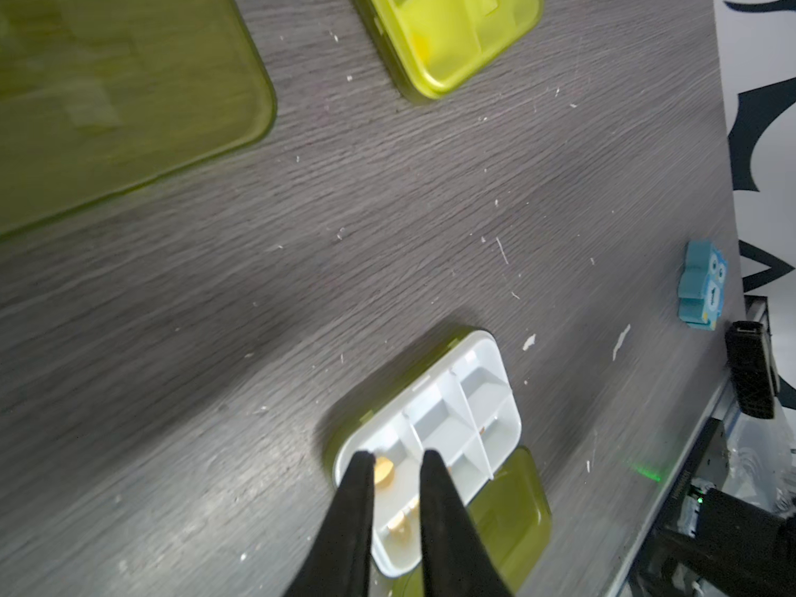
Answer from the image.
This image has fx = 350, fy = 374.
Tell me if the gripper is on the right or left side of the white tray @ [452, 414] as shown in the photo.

left

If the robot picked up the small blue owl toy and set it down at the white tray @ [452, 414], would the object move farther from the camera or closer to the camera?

closer

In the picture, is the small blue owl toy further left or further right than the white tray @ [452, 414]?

right

